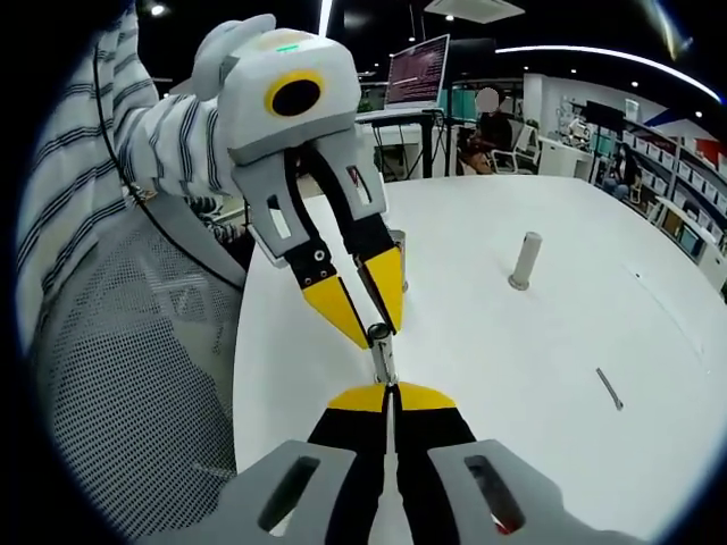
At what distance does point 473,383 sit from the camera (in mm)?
165

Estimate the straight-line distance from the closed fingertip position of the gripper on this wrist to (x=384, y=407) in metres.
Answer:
0.04

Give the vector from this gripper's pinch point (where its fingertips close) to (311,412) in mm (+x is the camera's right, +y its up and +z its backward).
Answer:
(-55, -39, -30)

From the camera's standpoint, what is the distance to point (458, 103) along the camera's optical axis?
1391mm

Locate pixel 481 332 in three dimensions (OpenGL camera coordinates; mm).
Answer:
(92, -49, -203)

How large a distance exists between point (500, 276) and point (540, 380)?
0.14 meters

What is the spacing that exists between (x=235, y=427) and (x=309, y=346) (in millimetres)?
101

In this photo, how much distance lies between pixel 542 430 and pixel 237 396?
24.6 cm

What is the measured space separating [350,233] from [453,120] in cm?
188.2

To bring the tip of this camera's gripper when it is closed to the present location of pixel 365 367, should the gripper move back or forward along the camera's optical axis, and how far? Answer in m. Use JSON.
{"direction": "forward", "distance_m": 0.060}

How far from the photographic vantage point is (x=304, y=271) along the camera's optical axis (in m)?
0.12

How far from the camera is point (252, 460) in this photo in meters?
0.12

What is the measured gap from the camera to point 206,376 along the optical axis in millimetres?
176

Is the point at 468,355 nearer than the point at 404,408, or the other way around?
the point at 404,408

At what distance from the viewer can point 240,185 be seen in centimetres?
11.1

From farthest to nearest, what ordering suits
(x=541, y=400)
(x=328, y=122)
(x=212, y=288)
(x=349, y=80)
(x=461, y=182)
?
(x=461, y=182), (x=212, y=288), (x=541, y=400), (x=328, y=122), (x=349, y=80)

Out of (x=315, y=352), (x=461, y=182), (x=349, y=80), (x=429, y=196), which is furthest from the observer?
(x=461, y=182)

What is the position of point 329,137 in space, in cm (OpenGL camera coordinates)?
(-3.0, 8.4, -12.4)

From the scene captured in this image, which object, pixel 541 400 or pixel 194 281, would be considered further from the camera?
pixel 194 281

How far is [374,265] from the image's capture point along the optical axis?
0.13m

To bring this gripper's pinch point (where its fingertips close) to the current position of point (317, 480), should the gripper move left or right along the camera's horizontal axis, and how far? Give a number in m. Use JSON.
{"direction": "left", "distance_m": 0.019}

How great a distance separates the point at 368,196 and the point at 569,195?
2.269 feet

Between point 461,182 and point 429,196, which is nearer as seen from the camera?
point 429,196

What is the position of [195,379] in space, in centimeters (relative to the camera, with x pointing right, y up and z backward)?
(-17.4, -9.6, -16.3)

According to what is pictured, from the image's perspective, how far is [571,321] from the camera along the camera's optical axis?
0.20 m

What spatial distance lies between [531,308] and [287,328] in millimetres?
250

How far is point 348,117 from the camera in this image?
0.11 m
